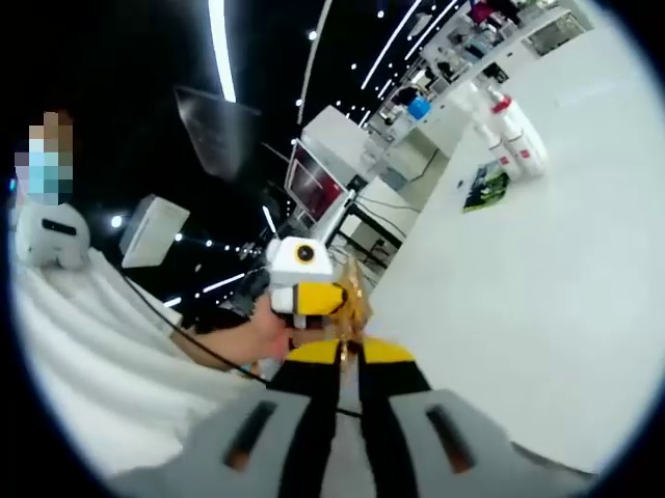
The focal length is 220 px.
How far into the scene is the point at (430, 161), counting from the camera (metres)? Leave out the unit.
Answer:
3.48
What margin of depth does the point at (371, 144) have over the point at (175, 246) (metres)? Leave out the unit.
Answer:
0.91
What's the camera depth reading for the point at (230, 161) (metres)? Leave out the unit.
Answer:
0.73
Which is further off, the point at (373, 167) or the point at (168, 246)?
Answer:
point at (373, 167)
